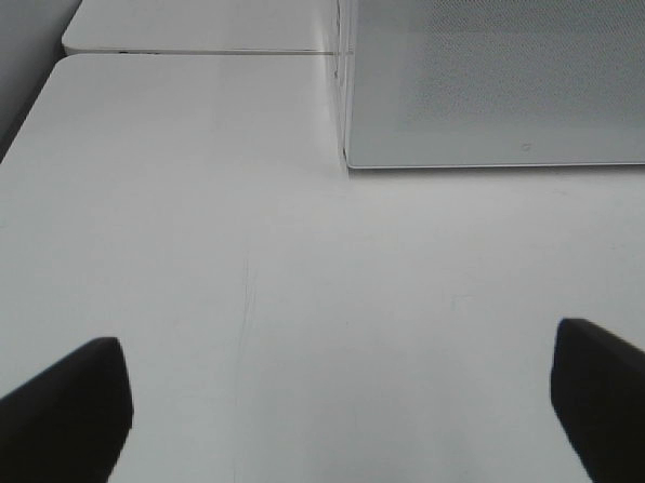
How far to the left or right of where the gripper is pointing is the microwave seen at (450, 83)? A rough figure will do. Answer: Right 98mm.
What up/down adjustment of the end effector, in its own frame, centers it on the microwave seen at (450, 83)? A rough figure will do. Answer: Up 31mm.
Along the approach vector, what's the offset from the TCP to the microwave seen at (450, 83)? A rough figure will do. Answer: 378mm.
